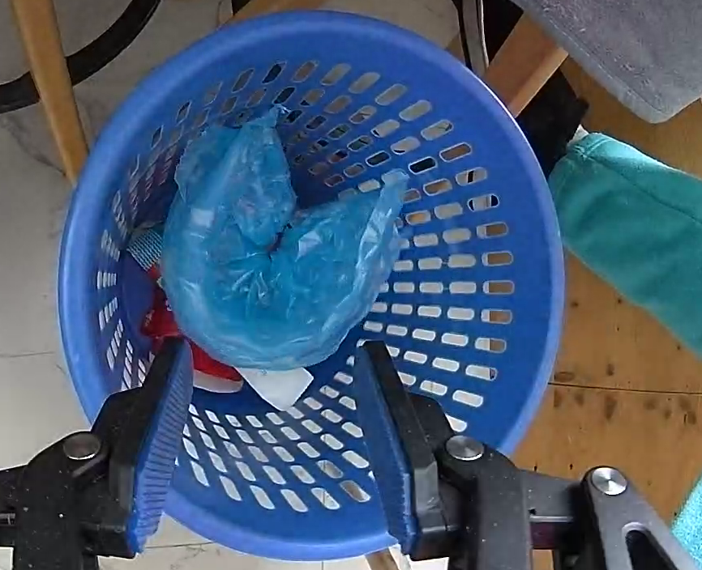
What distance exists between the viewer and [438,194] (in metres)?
0.320

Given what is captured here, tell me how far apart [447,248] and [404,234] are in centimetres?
4.2

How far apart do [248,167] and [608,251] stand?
0.324 m

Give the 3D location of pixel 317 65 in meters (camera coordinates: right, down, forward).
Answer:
(-0.014, -0.109, 0.231)

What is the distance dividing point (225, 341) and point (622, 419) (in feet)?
1.803

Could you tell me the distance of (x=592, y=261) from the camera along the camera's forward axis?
1.424ft

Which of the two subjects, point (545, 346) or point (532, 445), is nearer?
point (545, 346)

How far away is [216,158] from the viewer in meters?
0.283

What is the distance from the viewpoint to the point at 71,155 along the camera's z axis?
367 mm

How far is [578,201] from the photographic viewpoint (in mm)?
429

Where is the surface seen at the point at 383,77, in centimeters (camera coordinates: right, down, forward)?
(1.9, -10.7, 24.5)

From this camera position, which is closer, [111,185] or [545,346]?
[111,185]

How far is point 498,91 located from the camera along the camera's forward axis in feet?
1.270

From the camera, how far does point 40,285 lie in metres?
0.471

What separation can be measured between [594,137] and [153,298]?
1.412ft

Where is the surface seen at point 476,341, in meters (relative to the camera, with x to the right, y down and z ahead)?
(0.079, 0.036, 0.309)

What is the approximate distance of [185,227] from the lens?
11.29 inches

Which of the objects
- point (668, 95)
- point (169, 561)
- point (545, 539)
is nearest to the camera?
point (545, 539)

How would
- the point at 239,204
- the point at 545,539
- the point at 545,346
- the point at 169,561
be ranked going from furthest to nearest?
the point at 169,561 → the point at 239,204 → the point at 545,346 → the point at 545,539

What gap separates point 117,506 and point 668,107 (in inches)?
11.38

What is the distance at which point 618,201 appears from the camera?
400mm
